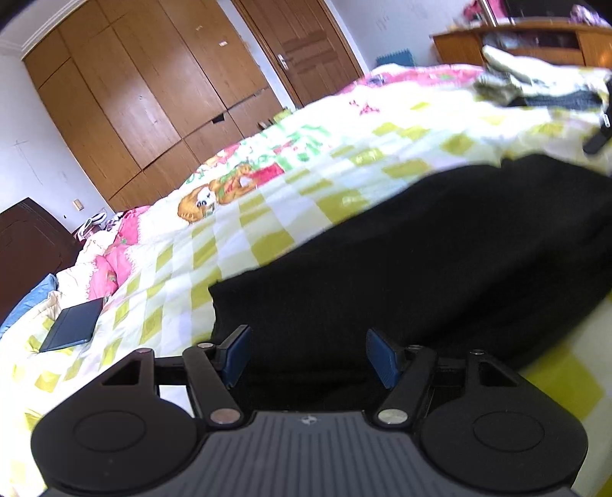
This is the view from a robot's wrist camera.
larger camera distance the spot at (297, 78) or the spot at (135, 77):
the spot at (297, 78)
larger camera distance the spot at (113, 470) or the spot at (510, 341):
the spot at (510, 341)
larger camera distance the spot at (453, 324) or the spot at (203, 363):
the spot at (453, 324)
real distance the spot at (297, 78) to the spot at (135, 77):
60 inches
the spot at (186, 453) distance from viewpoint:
2 inches
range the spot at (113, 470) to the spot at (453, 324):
6 inches
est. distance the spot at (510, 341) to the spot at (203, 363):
6 inches
